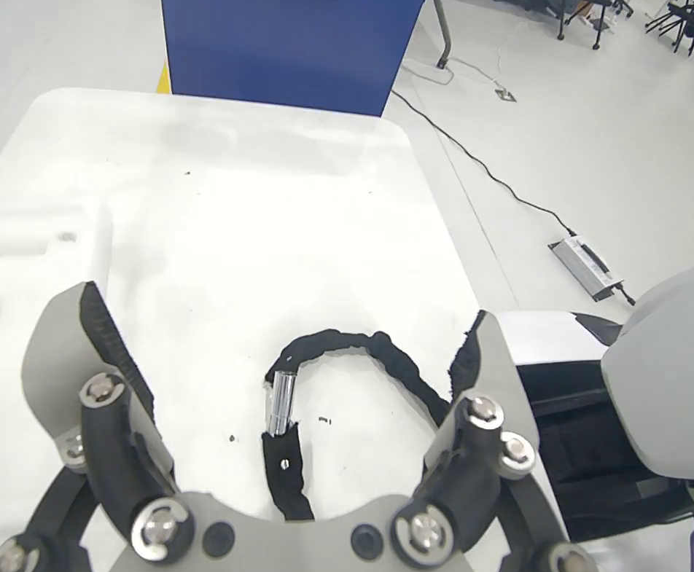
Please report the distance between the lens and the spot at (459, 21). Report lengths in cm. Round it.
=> 305
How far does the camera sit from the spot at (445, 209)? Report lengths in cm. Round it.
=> 158
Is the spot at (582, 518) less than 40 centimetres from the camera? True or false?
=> false
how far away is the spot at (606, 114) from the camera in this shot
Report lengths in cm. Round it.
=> 269
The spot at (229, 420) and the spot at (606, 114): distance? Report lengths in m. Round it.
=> 3.38
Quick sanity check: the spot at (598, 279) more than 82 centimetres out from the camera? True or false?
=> true
